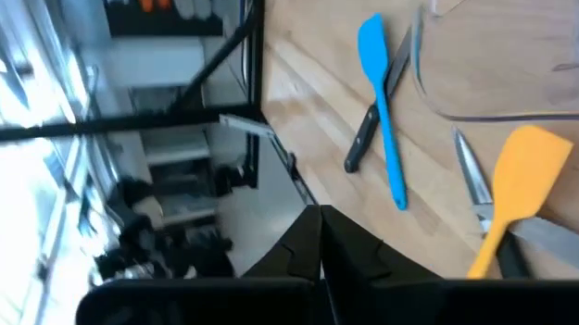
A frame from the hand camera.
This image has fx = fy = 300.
(1) Report the point-to-point distance between the surface at 379,119 and the surface at 523,236. I need it in millimetres.
Solution: 179
(2) What's the distance to the surface at 258,25 from the camera position? I need it in millimetres.
Solution: 655
(3) How do the surface at 315,15 and the surface at 350,246 compare, which is closer to the camera?
Solution: surface at 350,246
(4) distance camera the surface at 566,126
I need it in millimetres.
Solution: 179
